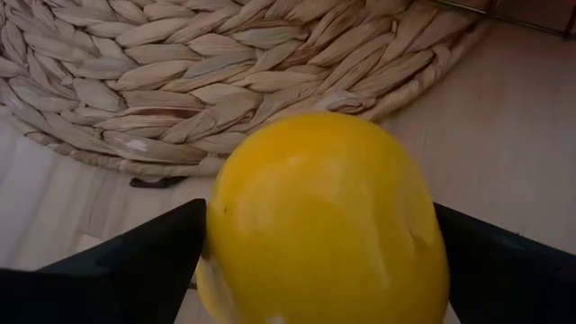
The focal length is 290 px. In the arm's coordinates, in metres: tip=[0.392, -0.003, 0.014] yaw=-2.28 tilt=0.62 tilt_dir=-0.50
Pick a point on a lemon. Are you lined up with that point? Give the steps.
Lemon: pixel (321, 221)
Going straight down, the gripper lands at: (317, 215)
Error right in the image ≈ 0.002 m
Error up in the image ≈ -0.004 m
Image right, in the arm's axes = (cos(yaw), sin(yaw)) = (cos(-2.28), sin(-2.28)) = (-0.651, -0.759)
Image up, in the arm's axes = (-sin(yaw), cos(yaw)) = (0.759, -0.651)
Move = error right · image right + error up · image up = 0.002 · (-0.651, -0.759) + (-0.004) · (0.759, -0.651) = (-0.004, 0.001) m
New position = tip + move = (0.392, -0.003) + (-0.004, 0.001) = (0.388, -0.002) m
Length of the move = √((-0.004)² + 0.001²) = 0.004 m
Lined up (within 0.02 m)? 0.004 < 0.02, so yes
